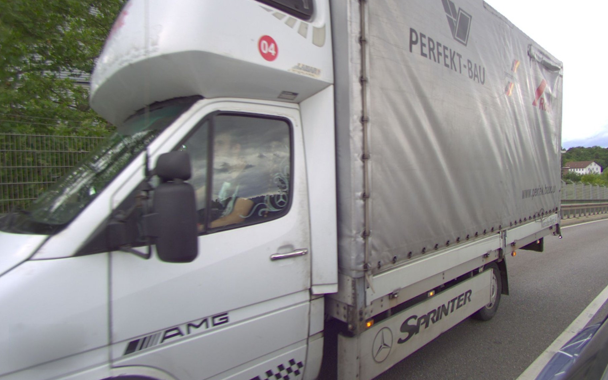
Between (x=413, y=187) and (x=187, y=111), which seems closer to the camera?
(x=187, y=111)

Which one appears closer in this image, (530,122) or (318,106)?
(318,106)

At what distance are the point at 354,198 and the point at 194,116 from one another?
107 cm

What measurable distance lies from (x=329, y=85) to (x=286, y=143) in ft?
2.03

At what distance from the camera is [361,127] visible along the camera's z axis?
2.05m

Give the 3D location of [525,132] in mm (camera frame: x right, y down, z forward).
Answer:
(2598, -649, 3898)

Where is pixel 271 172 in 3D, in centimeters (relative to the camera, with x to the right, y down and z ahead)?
(-22, -11, 219)

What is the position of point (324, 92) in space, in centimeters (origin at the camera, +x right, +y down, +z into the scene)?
(12, -55, 196)

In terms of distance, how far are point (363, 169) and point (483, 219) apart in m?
1.69

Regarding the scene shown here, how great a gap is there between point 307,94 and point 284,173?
0.57m

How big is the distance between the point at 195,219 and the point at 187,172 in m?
1.90

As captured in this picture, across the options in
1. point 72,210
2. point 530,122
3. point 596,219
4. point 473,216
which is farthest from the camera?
point 596,219

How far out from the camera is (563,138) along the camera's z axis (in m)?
5.02

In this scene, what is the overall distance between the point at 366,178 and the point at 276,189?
565mm

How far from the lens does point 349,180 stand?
7.21 ft

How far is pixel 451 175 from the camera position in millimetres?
2601

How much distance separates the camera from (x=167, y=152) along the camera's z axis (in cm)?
164

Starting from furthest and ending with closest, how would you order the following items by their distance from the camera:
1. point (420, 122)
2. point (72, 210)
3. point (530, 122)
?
point (530, 122) → point (420, 122) → point (72, 210)

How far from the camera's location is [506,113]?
3.47m

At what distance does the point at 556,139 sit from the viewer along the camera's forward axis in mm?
4846

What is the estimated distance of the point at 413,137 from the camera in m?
2.15

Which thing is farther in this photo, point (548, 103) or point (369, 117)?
point (548, 103)

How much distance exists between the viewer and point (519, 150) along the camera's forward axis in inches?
146
